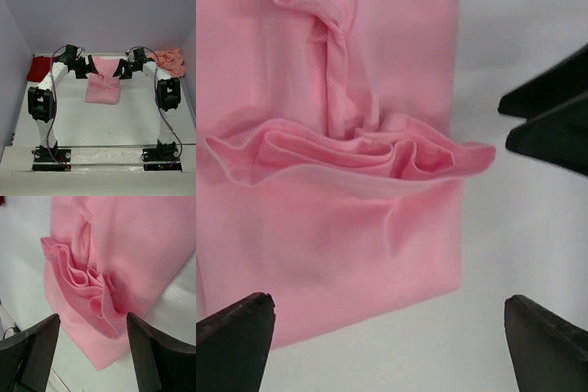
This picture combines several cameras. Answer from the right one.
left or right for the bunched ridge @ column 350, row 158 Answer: left
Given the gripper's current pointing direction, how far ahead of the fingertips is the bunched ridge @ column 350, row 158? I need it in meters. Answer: 0.129 m
